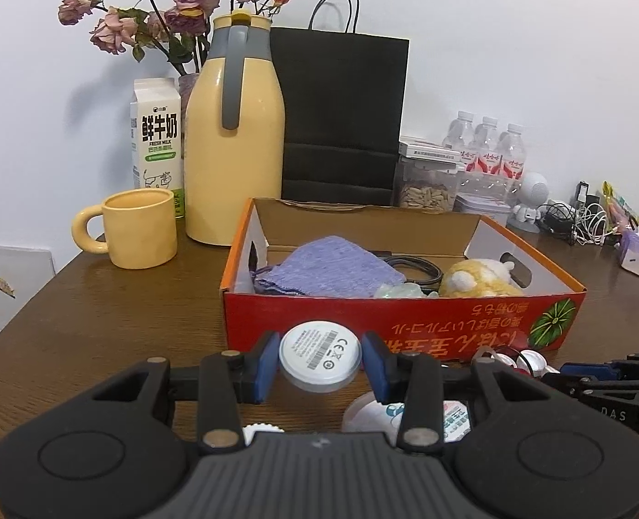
Question: Range to the point at (216, 40) (mm)? Digits only.
Answer: 359

Question: farther from camera: the point at (537, 369) or the point at (165, 384)?
Answer: point at (537, 369)

Question: The point at (241, 330) vs the point at (231, 151), which is nearer the lens?
Answer: point at (241, 330)

Question: How far is the point at (181, 191) from where the picture was taken (mm)? Digits only.
Answer: 521

